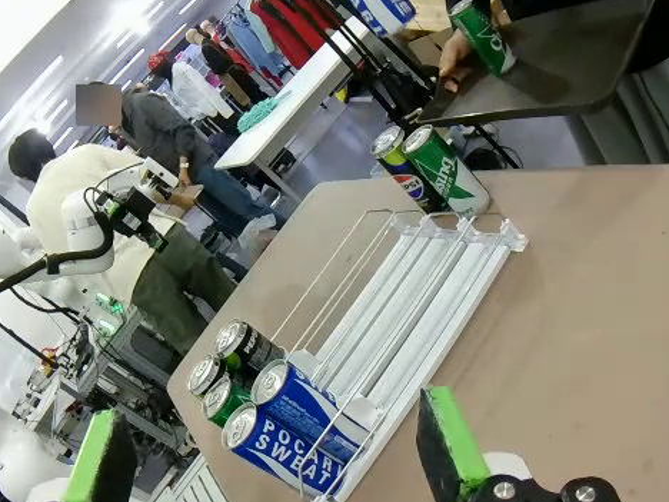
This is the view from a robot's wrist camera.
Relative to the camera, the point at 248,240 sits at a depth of 2.514 m.
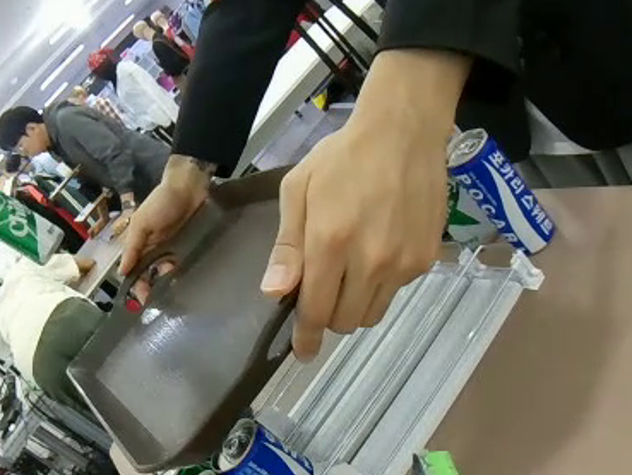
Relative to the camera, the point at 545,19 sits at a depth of 0.644 m.
